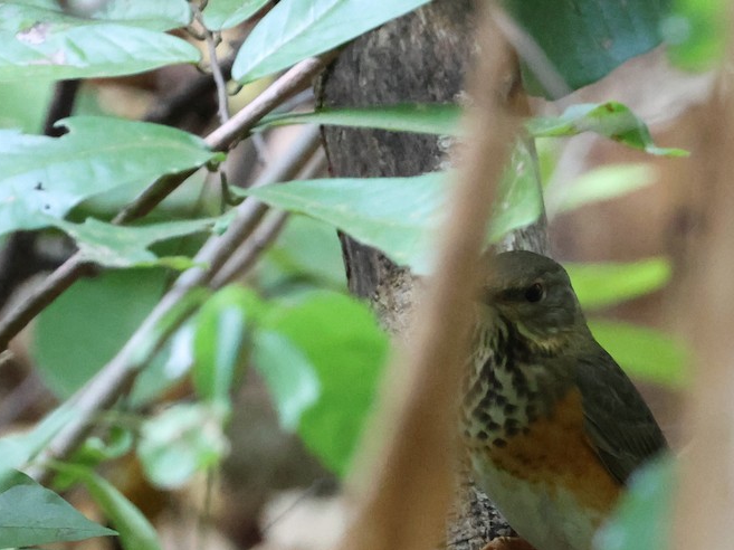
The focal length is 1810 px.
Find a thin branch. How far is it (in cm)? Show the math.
Location: (167, 311)
Edge pixels: (36, 477), (317, 129)
Apparent size = √((317 − 36)² + (477 − 129)²) = 447 px
True size ≈ 15.8 cm
Depth = focal length × true size ÷ apparent size = 1810 × 15.8 ÷ 447 = 64.0 cm
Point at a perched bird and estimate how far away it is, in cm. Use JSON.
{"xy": [547, 432], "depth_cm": 61.4}
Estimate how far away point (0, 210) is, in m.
0.363
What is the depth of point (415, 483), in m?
0.274
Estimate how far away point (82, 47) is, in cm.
41.4
